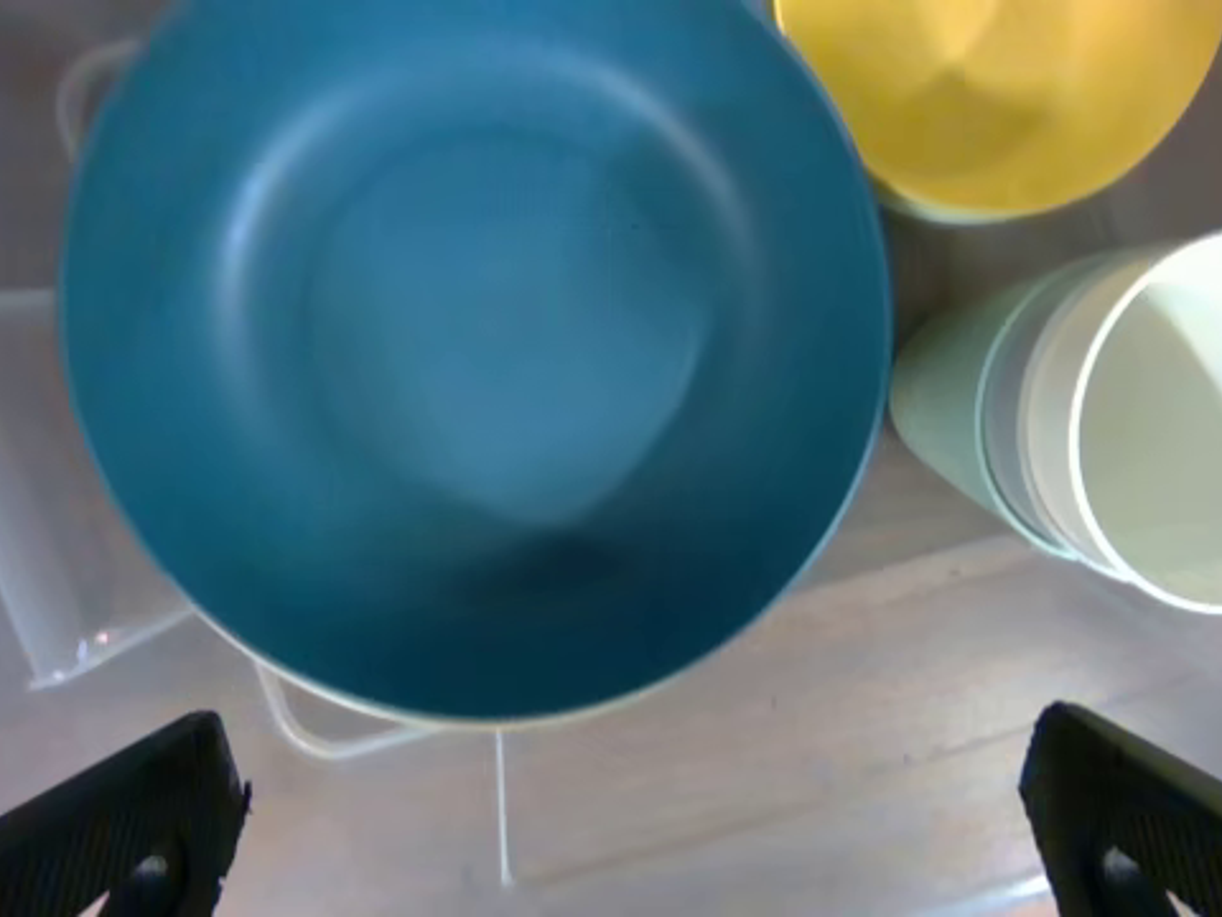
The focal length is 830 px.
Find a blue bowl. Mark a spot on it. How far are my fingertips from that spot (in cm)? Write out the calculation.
Where the fingertips would meet: at (634, 753), depth ≈ 9.5 cm
Blue bowl: at (477, 309), depth ≈ 25.3 cm
Forward = object depth − fingertip depth = 25.3 − 9.5 = 15.8 cm
Right of the fingertips ≈ -5.0 cm
Down from the fingertips ≈ -8.0 cm
Distance = √(forward² + right² + down²) = √(15.8² + (-5.0)² + (-8.0)²) = 18.4 cm
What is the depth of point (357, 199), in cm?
23.8
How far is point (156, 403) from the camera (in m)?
0.217
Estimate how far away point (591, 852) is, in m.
0.311
